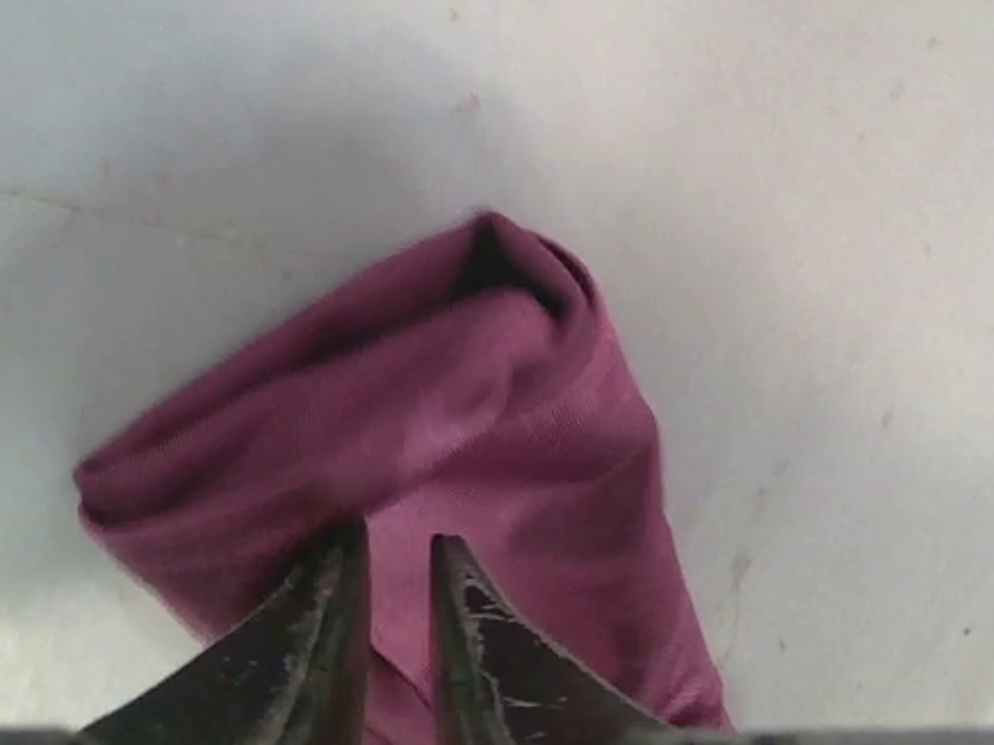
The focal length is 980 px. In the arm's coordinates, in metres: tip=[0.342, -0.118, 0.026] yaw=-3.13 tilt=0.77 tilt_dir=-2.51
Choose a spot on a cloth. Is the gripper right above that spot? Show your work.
Cloth: at (432, 408)
Spot straight below the gripper: (320, 504)
Error right in the image ≈ 0.009 m
Error up in the image ≈ 0.020 m
Image right, in the arm's axes = (cos(yaw), sin(yaw)) = (cos(-3.13), sin(-3.13)) = (-1.000, -0.012)
Image up, in the arm's axes = (-sin(yaw), cos(yaw)) = (0.012, -1.000)
Move = error right · image right + error up · image up = 0.009 · (-1.000, -0.012) + 0.020 · (0.012, -1.000) = (-0.009, -0.020) m
Target = tip + move = (0.342, -0.118) + (-0.009, -0.020) = (0.333, -0.138) m
Length of the move = √((-0.009)² + (-0.020)²) = 0.022 m
Lined up (within 0.02 m)? 0.022 ≥ 0.02, so no
